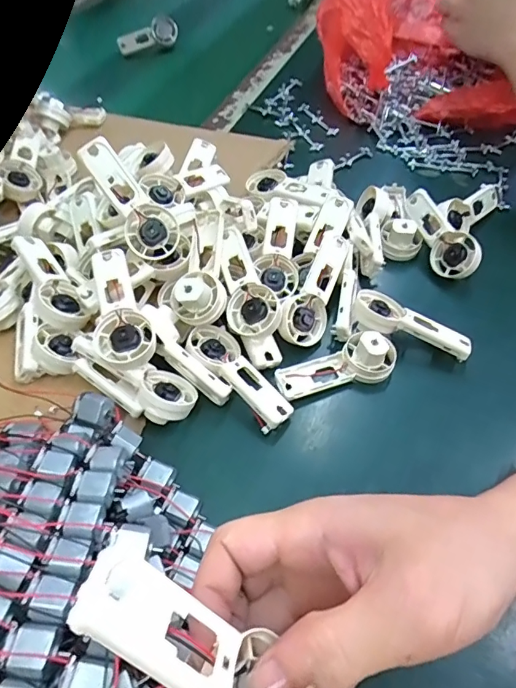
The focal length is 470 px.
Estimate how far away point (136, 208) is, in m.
0.334
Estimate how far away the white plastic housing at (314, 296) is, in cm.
37.0
